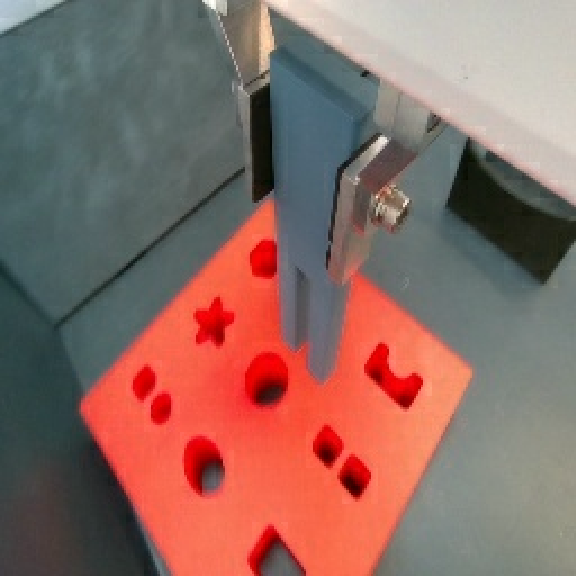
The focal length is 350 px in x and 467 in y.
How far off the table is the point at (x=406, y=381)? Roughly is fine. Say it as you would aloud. five centimetres
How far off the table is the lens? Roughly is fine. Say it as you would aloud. thirty-two centimetres
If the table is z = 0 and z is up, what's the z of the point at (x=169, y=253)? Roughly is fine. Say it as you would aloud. zero centimetres
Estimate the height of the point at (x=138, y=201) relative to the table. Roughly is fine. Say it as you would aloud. three centimetres
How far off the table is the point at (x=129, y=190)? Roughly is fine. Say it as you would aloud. four centimetres
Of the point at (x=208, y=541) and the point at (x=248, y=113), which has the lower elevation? the point at (x=208, y=541)
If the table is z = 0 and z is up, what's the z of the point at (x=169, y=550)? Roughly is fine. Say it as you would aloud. five centimetres
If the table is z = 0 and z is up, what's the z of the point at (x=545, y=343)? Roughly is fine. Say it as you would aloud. zero centimetres
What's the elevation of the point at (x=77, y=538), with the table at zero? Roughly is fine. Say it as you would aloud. six centimetres
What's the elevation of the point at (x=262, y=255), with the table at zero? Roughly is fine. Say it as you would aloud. four centimetres
